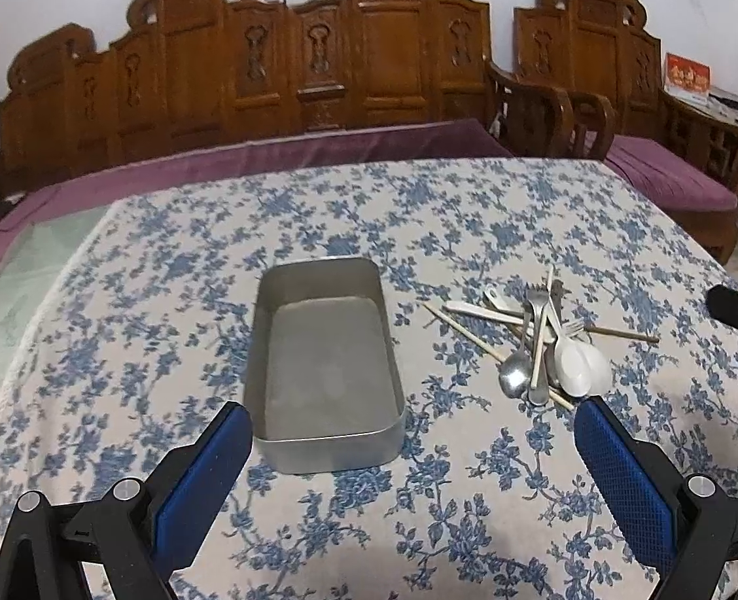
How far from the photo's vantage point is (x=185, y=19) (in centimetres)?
105.7

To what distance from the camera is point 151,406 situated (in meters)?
0.35

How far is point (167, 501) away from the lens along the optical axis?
7.2cm

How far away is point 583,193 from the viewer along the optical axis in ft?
2.10

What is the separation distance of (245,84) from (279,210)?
2.863 feet

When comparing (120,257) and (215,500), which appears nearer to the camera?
(215,500)

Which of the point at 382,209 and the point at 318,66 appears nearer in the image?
the point at 382,209

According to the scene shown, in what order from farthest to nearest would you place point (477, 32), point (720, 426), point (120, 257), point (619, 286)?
1. point (477, 32)
2. point (120, 257)
3. point (619, 286)
4. point (720, 426)

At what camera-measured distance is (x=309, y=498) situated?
0.922 ft

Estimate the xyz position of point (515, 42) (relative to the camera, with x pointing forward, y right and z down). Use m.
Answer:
(1.183, 0.513, -0.946)

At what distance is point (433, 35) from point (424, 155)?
0.52 meters

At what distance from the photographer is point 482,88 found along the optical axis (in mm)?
1240

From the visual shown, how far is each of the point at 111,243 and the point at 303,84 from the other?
910 mm

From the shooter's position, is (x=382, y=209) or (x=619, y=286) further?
(x=382, y=209)

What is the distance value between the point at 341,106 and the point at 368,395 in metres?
1.17

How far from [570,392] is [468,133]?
107.8 centimetres

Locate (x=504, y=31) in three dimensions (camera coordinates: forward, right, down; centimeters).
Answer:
(118.0, 47.1, -99.1)

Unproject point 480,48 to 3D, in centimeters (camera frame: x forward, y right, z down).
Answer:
(117.5, 37.0, -88.5)

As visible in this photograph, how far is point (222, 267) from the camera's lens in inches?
20.24

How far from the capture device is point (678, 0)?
980 millimetres

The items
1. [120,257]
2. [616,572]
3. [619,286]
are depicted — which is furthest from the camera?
[120,257]

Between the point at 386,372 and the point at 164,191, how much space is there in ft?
2.04

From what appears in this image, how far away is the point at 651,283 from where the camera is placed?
0.44 m
